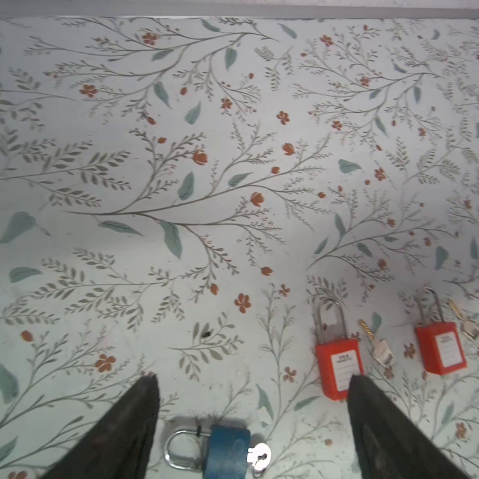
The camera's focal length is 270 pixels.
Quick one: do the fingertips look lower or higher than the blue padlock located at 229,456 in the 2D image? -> In the 2D image, the fingertips appear higher than the blue padlock located at 229,456.
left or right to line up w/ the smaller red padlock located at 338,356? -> Easy: right.
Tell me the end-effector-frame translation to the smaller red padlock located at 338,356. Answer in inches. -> Move the gripper 3.3 inches right, 4.9 inches down and 4.7 inches forward.
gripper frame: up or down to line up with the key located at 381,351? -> To aim directly at the key located at 381,351, the end effector must shift, in its own frame, down.
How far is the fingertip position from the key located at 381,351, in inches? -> Approximately 9.9 inches.
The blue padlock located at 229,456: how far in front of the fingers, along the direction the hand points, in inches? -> 2.4 inches.
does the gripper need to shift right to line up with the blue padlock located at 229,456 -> Nope
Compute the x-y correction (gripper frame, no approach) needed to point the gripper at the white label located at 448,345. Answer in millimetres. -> The alignment correction needed for the white label located at 448,345 in the end effector's frame is 216 millimetres right and 142 millimetres down.
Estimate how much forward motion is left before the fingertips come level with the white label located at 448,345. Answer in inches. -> About 5.8 inches, forward only.
